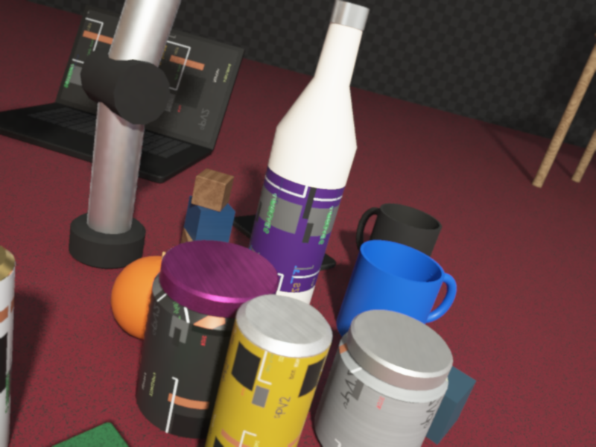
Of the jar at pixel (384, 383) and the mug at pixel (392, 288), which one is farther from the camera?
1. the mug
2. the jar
1
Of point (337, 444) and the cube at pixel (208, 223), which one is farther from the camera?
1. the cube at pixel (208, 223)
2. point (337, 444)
1
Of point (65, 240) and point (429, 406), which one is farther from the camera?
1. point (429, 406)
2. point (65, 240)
2
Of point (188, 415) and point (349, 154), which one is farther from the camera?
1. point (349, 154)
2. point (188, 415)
1
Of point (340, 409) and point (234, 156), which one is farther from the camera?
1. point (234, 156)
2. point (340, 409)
1
